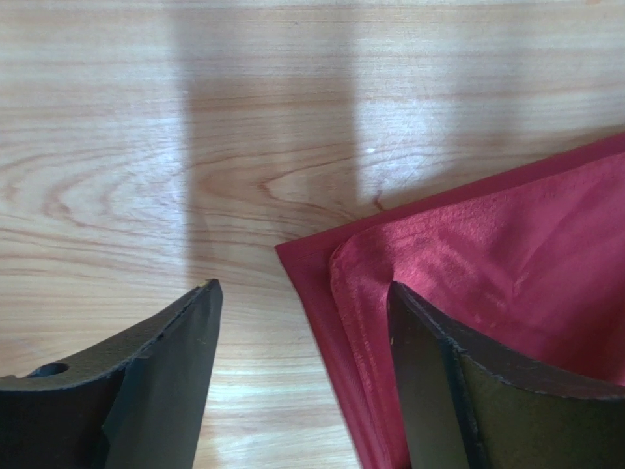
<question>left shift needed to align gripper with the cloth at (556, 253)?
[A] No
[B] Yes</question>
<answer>[A]</answer>
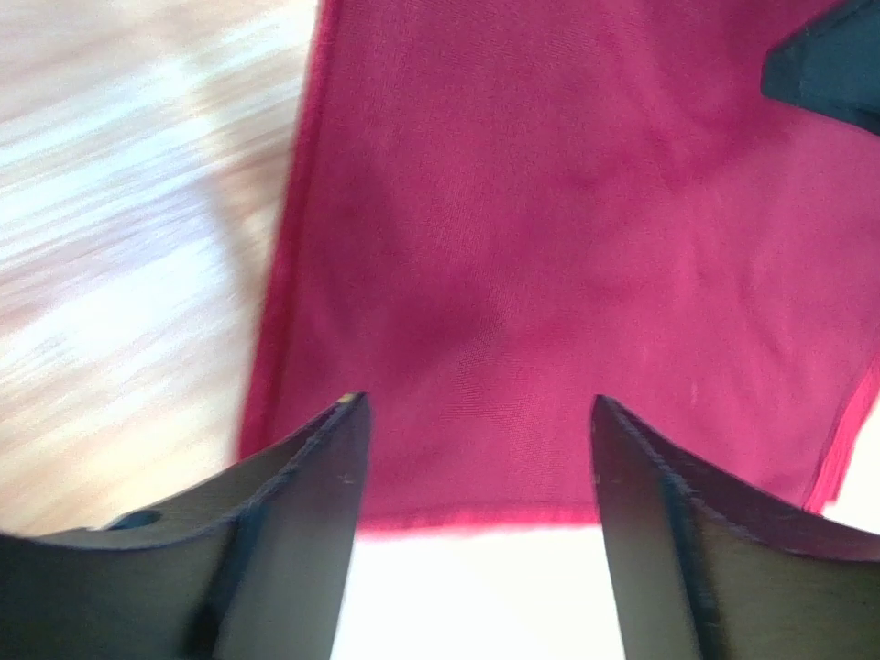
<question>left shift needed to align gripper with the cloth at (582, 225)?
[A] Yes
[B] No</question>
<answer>[B]</answer>
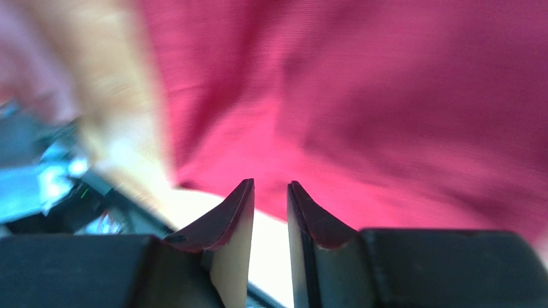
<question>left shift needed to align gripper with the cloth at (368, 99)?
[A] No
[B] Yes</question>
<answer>[A]</answer>
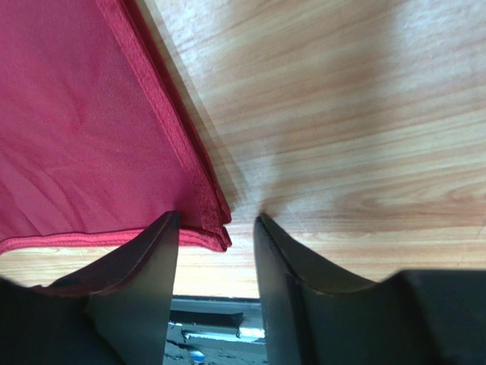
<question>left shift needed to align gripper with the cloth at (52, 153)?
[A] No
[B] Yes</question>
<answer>[B]</answer>
